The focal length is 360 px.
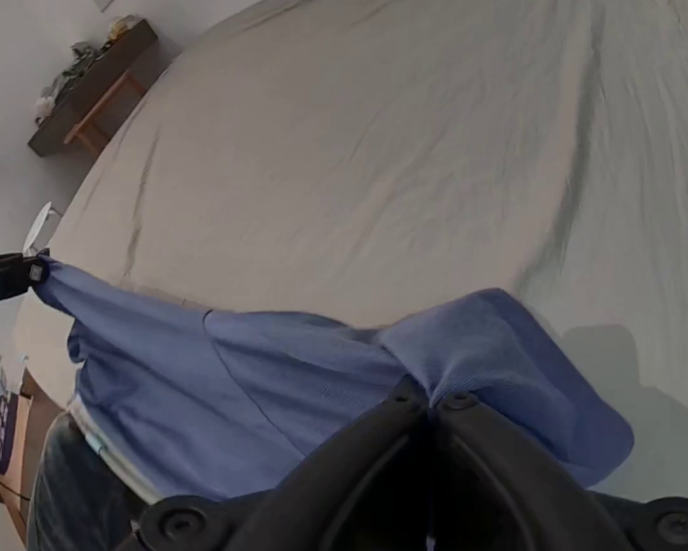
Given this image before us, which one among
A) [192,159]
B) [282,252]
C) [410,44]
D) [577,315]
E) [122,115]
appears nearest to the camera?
[577,315]

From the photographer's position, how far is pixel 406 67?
466 mm

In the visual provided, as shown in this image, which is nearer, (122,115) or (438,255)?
(438,255)

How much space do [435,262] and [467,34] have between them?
40.3 centimetres

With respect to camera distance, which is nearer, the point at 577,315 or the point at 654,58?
the point at 577,315

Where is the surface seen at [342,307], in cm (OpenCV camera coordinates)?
(-0.2, 2.9, 33.0)

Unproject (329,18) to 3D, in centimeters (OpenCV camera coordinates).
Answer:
(-6.8, -60.5, 72.3)

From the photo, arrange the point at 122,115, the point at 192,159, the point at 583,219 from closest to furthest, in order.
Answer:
1. the point at 583,219
2. the point at 192,159
3. the point at 122,115

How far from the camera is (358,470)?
0.233ft

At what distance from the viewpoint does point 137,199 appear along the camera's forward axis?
685 millimetres

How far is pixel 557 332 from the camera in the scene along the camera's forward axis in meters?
0.231

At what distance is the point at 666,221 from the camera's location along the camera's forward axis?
0.212 m

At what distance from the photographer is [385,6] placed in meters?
0.631

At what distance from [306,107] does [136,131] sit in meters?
0.760

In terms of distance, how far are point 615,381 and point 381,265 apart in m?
0.219

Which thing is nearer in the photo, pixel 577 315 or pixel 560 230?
pixel 577 315

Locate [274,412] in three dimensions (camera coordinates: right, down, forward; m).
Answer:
(-0.061, 0.111, 0.286)

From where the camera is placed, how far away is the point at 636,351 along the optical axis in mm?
194

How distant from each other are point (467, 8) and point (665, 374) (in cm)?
63.5

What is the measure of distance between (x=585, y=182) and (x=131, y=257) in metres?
0.672

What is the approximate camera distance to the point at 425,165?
35.9cm

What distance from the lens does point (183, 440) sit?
12.55 inches

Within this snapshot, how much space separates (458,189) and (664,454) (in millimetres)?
289
